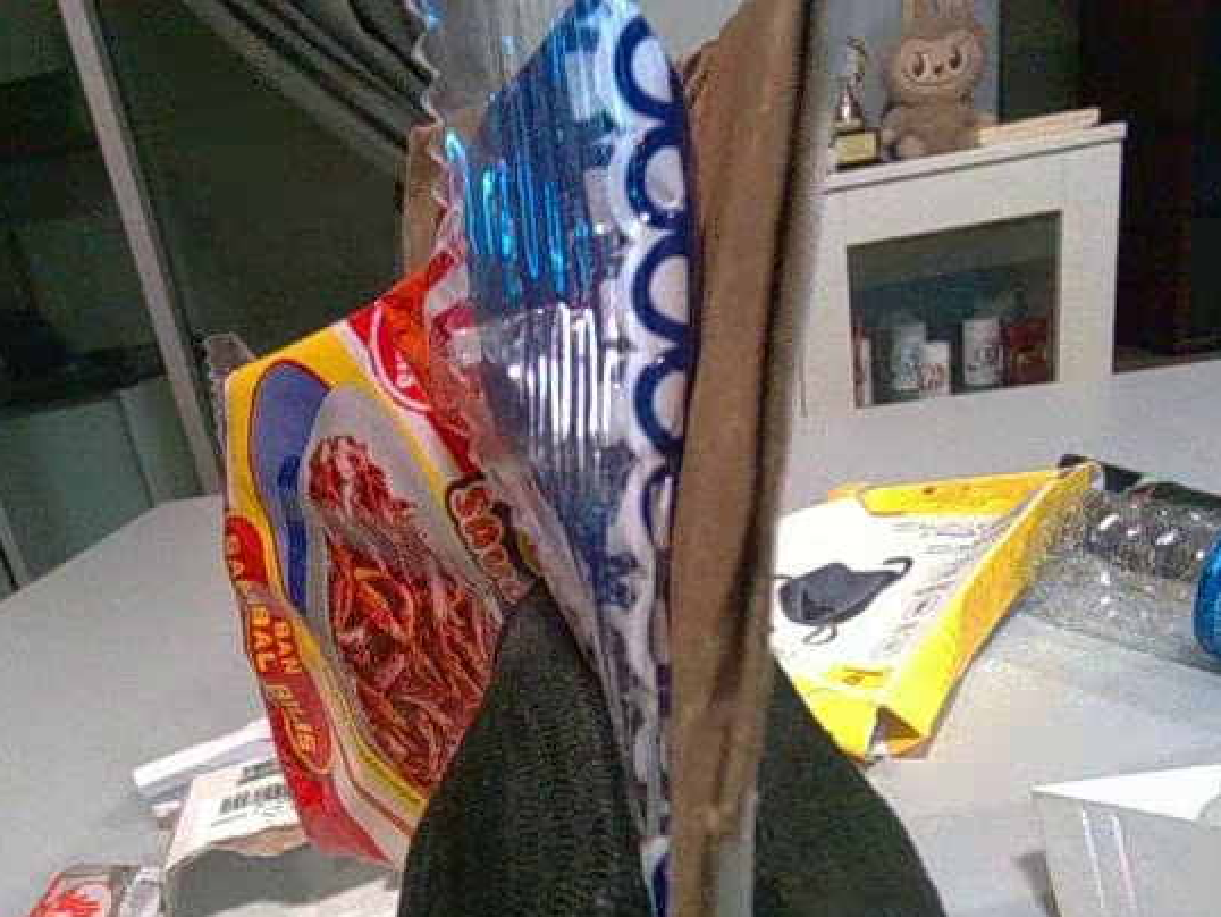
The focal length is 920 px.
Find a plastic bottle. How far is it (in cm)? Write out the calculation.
Location: (1160, 577)
Edges: (1142, 650), (1167, 503)
Size in the image = √((1167 - 1142)² + (650 - 503)²) = 149 px
Actual size ≈ 5.7 cm
Distance from the camera = focal length × actual size / size in the image = 920 × 5.7 / 149 = 35.2 cm
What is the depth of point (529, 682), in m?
0.072
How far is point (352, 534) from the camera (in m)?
0.139
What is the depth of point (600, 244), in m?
0.067
